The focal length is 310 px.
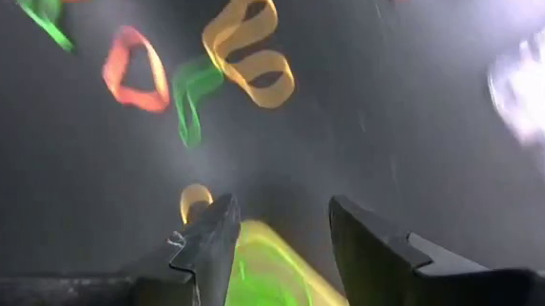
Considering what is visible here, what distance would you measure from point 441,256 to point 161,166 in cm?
23.2

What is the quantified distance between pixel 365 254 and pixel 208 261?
1.53 inches

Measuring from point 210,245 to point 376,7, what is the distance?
11.29 inches

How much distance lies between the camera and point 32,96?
25.8cm

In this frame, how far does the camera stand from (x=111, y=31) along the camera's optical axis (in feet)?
0.879

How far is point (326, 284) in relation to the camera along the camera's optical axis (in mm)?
254

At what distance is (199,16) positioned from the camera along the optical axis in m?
0.274

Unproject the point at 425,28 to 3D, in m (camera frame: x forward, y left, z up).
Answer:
(0.285, -0.138, 0.112)

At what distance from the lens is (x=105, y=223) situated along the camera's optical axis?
0.250 meters

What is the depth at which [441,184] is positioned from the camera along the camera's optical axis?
0.887 feet

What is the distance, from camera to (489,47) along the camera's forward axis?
287 millimetres

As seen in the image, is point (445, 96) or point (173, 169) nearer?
point (173, 169)

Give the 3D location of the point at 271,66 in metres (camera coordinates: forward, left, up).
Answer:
(0.273, 0.001, 0.076)

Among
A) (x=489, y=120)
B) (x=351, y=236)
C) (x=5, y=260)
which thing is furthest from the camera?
(x=489, y=120)

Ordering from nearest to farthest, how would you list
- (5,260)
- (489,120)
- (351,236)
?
(351,236) < (5,260) < (489,120)

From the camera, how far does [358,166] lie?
0.878 ft

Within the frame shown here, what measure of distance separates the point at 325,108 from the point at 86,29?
8.78 inches

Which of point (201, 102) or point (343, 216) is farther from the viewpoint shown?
point (201, 102)

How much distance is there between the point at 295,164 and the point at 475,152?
0.518 ft

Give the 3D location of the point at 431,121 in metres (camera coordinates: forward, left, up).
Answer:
(0.276, -0.139, 0.028)

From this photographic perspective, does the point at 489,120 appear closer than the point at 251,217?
No

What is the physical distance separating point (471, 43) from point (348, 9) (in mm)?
115

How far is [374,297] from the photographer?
75 mm
